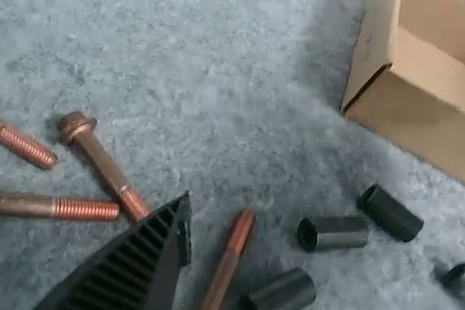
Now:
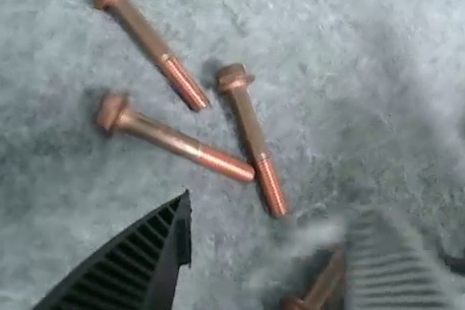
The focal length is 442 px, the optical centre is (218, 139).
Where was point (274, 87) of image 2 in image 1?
[126, 120]
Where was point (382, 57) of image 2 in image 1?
[232, 60]
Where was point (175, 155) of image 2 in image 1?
[30, 219]
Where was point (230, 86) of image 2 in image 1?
[73, 134]
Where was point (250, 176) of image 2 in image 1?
[115, 213]
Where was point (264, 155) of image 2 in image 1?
[125, 187]
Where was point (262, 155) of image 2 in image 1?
[124, 188]
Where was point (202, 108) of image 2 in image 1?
[52, 164]
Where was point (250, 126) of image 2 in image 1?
[104, 165]
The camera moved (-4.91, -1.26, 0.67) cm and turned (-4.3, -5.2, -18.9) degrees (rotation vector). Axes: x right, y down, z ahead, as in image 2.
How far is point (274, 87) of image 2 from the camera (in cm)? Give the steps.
Match in image 1: (126, 120)
Lens distortion: small
Corrected for the turn = (126, 120) rotated by (4.3, 5.2, 18.9) degrees = (182, 65)
Shift in x = 182 − 274 = -92 px
Pixels from centre = 182 − 218 = -36 px
Depth = (focal length × move right − pixels from centre × move ahead) / shift = (442 × (-4.91) − (-36) × 0.67) / (-92) = (-2170.22 − (-24.12)) / (-92) = -2146.1 / (-92) = 23.3 cm
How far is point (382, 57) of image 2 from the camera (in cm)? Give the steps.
Match in image 1: (232, 60)
Lens distortion: small
Corrected for the turn = (232, 60) rotated by (4.3, 5.2, 18.9) degrees = (303, 41)
Shift in x = 303 − 382 = -79 px
Pixels from centre = 303 − 218 = 85 px
Depth = (focal length × move right − pixels from centre × move ahead) / shift = (442 × (-4.91) − 85 × 0.67) / (-79) = (-2170.22 − 56.95) / (-79) = -2227.17 / (-79) = 28.2 cm
